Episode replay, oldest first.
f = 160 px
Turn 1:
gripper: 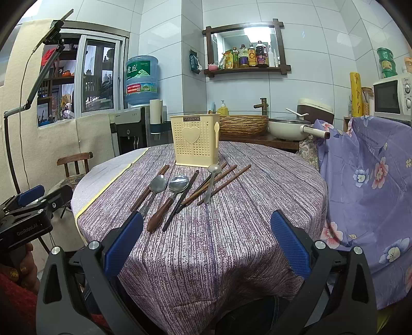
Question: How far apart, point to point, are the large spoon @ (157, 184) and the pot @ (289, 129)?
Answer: about 76.9 centimeters

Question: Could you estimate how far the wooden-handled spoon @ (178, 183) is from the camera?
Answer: about 32.4 centimeters

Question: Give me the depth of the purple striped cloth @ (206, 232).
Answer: about 20.6 centimeters

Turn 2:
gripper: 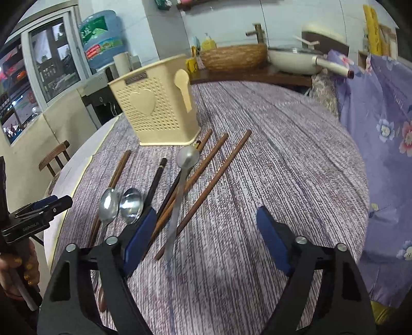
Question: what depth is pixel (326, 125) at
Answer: about 24.7 centimeters

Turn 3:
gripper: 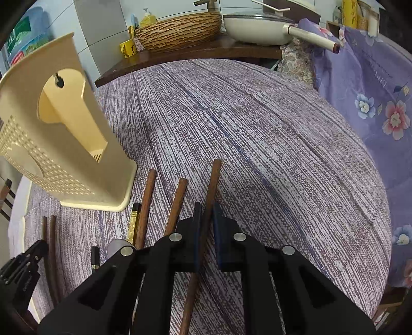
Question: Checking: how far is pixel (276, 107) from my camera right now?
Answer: about 19.9 centimeters

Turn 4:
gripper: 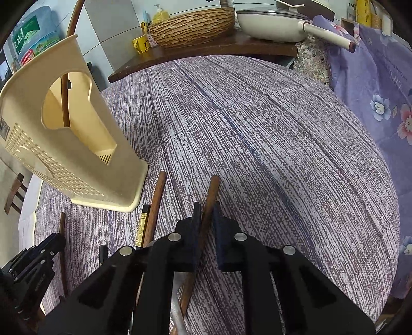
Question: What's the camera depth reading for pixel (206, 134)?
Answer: about 18.0 centimeters

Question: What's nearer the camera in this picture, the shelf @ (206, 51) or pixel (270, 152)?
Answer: pixel (270, 152)

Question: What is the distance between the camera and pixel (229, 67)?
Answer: about 28.6 centimeters

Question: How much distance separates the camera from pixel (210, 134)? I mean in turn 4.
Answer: about 17.9 centimeters

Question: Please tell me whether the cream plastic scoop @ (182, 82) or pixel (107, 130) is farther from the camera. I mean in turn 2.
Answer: pixel (107, 130)

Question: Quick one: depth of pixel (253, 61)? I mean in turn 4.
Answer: about 29.0 centimeters

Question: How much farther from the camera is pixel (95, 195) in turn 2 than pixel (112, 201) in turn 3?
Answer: 11.1 centimeters

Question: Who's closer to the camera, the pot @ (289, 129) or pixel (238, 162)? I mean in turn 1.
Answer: pixel (238, 162)

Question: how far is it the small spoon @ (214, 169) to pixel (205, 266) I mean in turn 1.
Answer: about 28.0 centimeters

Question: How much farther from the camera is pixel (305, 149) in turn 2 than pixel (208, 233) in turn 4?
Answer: 9.5 centimeters

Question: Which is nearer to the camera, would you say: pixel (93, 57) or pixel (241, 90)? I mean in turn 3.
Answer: pixel (241, 90)

